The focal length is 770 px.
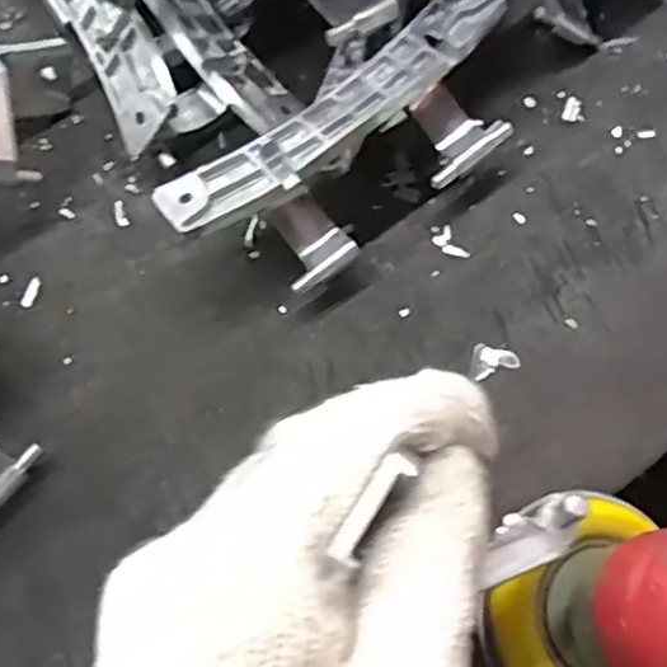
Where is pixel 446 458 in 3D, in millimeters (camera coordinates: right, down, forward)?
(24, 27, 162)

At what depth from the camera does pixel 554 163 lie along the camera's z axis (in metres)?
0.34

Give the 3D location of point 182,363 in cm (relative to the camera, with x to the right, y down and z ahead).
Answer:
(-6.0, 1.2, 31.0)

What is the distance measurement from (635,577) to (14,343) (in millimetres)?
253

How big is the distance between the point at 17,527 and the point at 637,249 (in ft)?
0.89

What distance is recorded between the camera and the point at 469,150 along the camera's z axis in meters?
0.31

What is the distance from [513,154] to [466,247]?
0.161 ft

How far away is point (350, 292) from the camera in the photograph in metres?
0.32

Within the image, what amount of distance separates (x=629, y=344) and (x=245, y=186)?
0.17 m

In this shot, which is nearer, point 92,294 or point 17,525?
point 17,525

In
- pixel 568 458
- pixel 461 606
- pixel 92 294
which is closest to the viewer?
pixel 461 606

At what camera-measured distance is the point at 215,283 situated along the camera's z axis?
1.057 ft

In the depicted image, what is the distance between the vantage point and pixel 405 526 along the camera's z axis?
0.489 ft

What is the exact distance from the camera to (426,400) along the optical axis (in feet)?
0.54

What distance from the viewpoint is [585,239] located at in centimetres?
32.2

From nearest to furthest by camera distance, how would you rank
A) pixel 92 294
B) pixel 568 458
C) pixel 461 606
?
1. pixel 461 606
2. pixel 568 458
3. pixel 92 294

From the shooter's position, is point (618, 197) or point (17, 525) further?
point (618, 197)

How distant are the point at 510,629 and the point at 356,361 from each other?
13.0cm

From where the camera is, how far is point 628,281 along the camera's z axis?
1.037 feet

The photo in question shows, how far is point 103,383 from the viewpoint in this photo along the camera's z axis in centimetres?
30.9

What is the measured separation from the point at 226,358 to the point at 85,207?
9.1 centimetres

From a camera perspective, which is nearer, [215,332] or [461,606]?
[461,606]

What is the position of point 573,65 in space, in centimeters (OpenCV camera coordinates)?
(10.9, -12.1, 34.9)
